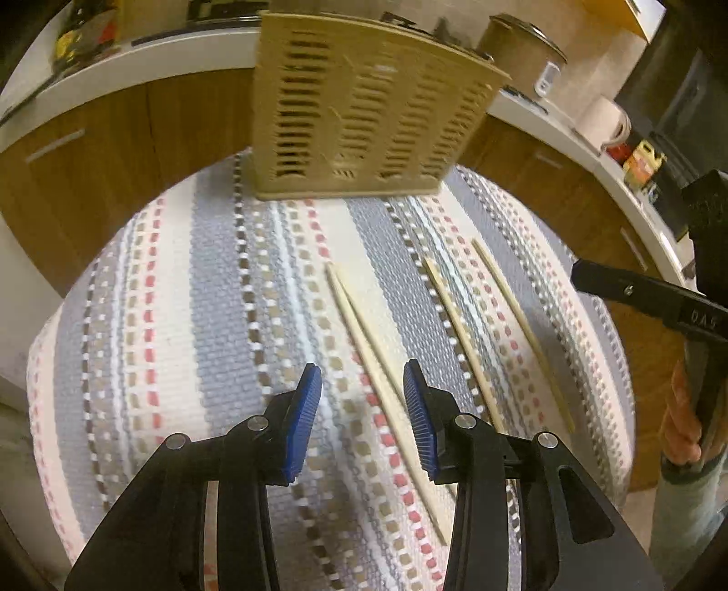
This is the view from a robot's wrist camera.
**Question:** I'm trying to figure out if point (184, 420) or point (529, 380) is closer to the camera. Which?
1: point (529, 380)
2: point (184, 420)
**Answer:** 2

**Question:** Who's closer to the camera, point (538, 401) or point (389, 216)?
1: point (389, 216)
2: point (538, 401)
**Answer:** 2

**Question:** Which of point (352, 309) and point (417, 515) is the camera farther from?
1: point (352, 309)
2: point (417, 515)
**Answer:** 1

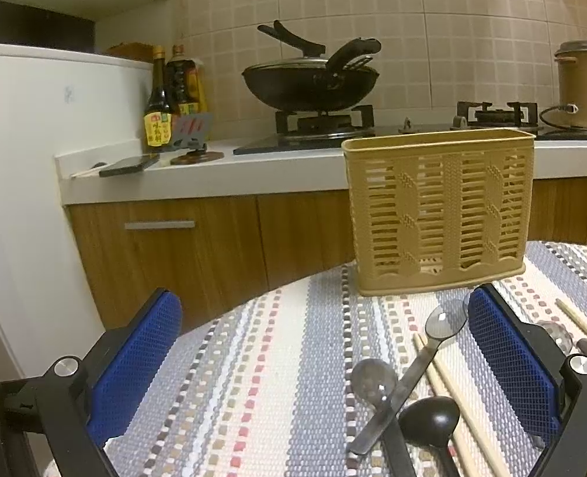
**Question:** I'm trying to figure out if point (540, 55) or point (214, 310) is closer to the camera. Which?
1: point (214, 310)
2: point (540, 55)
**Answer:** 1

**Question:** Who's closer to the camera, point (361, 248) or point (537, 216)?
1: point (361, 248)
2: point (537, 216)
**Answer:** 1

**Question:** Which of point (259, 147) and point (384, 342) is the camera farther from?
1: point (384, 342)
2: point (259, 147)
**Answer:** 2

